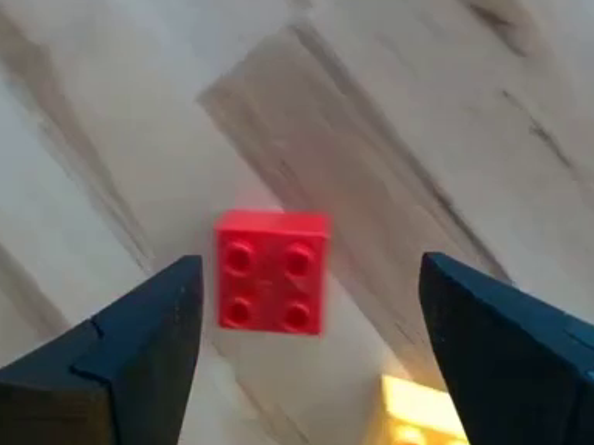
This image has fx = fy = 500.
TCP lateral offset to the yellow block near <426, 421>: right by 0.037 m
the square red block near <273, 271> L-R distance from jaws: left by 0.010 m
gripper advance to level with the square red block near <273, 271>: 0.031 m
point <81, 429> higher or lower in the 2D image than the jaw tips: lower
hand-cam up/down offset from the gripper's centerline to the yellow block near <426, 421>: down by 0.064 m
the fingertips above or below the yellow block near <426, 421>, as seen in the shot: above
